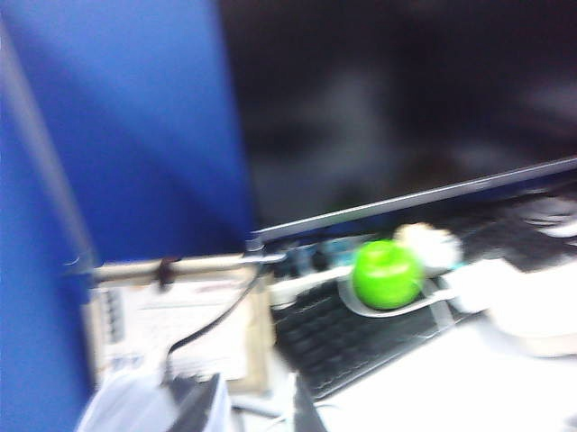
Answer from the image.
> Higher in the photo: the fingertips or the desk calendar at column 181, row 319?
the desk calendar at column 181, row 319
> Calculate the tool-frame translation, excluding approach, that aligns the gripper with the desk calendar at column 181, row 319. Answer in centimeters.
left: 11.9 centimeters, down: 23.8 centimeters
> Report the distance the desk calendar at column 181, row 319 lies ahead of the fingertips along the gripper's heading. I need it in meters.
0.275 meters
